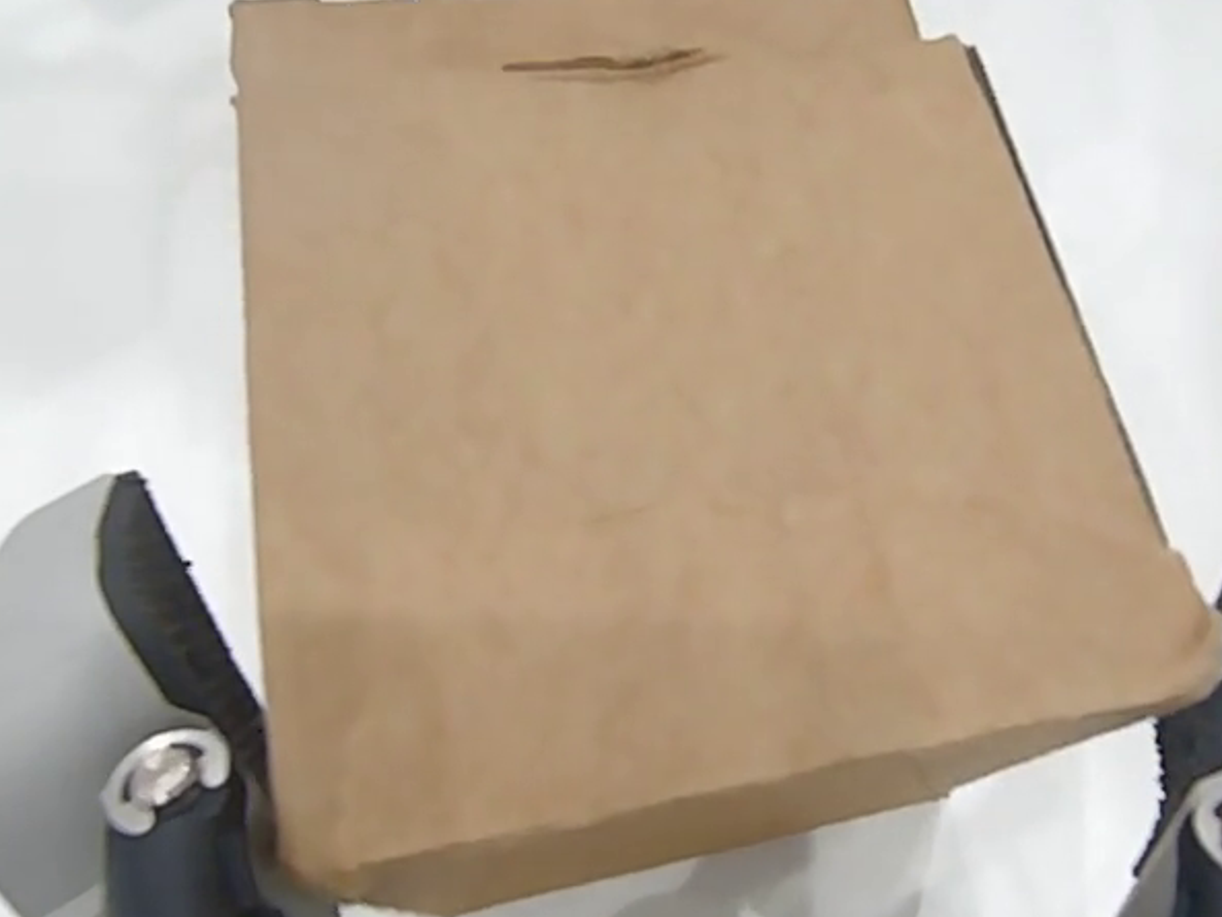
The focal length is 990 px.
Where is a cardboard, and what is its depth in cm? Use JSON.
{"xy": [695, 487], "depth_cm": 9.0}
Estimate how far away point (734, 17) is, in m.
0.119
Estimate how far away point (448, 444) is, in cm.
9.0
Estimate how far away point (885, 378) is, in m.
0.096
